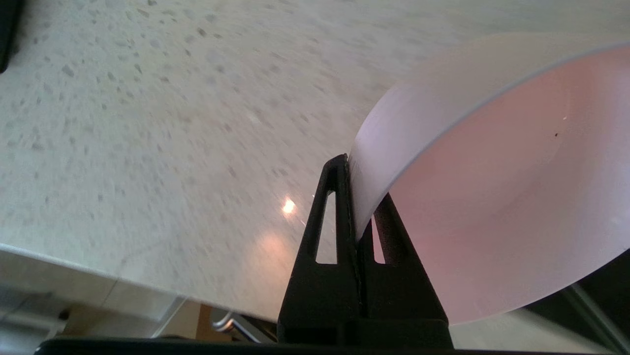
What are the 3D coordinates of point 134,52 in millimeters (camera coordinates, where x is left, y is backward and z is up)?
(77, -135, 55)

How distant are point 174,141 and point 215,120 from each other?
0.02m

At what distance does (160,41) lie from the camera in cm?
13.5

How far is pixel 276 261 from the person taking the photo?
221 mm

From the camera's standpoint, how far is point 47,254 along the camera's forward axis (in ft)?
0.59

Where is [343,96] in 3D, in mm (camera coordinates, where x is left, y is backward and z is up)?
(-14, -167, 44)

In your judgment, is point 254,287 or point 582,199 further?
point 254,287

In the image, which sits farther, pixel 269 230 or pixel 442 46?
pixel 269 230

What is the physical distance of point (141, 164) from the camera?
6.41 inches

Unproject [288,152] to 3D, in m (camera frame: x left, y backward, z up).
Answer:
(0.015, -0.177, 0.016)

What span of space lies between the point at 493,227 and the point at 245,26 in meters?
0.16

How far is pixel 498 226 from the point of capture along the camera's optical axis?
6.62 inches

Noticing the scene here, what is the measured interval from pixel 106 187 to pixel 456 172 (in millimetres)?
181

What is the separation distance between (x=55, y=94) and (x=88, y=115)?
14 mm

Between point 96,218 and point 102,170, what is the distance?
0.03 metres

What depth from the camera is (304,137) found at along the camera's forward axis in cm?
17.5

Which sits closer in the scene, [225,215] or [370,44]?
[370,44]

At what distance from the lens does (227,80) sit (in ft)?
0.49

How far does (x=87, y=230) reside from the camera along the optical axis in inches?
6.96

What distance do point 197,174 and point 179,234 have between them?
0.146 feet

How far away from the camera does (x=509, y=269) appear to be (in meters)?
0.16
